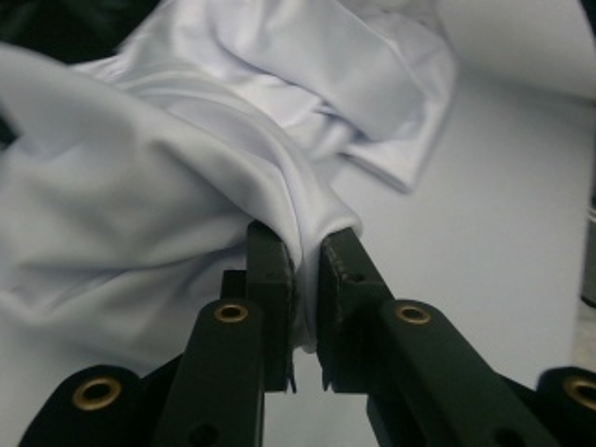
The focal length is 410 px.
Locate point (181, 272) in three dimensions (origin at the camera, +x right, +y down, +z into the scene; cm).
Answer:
(-3.9, 1.7, 13.3)

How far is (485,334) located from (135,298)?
0.150 m

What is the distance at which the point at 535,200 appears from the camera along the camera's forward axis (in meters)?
0.241

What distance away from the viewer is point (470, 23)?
0.337 metres

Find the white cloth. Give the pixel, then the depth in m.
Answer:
[146,187], 0.108 m

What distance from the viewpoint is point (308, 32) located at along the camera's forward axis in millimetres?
228

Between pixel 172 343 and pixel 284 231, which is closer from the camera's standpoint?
pixel 284 231

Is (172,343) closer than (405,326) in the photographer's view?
No

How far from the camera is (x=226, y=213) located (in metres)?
0.114

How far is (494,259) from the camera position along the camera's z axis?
0.691 ft

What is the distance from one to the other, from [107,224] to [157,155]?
0.031 metres

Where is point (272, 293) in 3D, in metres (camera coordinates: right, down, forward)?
(-0.005, 0.014, 0.078)

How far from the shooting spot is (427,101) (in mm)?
259

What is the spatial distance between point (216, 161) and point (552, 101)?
0.292 meters

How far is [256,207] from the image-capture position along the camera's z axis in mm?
96

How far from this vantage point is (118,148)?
0.107 m

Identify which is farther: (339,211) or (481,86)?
(481,86)

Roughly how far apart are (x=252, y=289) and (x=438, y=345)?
34mm
